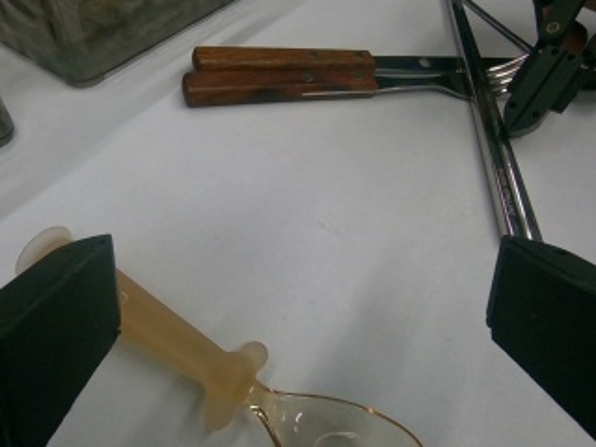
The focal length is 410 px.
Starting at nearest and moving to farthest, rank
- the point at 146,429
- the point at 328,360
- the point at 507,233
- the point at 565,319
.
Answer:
the point at 565,319 → the point at 146,429 → the point at 328,360 → the point at 507,233

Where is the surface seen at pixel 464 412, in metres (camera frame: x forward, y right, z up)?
(0.129, 0.051, -0.059)

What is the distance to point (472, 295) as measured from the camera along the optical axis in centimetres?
15.5

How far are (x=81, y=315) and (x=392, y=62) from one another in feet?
0.702

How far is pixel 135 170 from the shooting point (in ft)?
0.535

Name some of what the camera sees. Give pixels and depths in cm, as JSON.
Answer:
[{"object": "pale amber spoon", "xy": [179, 341], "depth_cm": 11.6}]

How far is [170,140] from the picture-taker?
0.176m

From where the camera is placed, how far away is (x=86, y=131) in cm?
17.2

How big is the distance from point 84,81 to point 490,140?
7.87 inches

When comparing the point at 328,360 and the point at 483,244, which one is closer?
the point at 328,360

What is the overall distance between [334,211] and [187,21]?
0.477 ft

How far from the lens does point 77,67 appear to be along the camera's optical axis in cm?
17.9

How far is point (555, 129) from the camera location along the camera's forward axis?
0.227 m

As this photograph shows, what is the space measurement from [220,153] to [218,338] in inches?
3.28

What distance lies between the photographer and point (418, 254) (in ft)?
0.533

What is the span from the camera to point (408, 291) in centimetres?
15.2

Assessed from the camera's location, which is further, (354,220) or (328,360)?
(354,220)

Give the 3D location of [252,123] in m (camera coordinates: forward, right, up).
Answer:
(0.191, -0.022, 0.047)
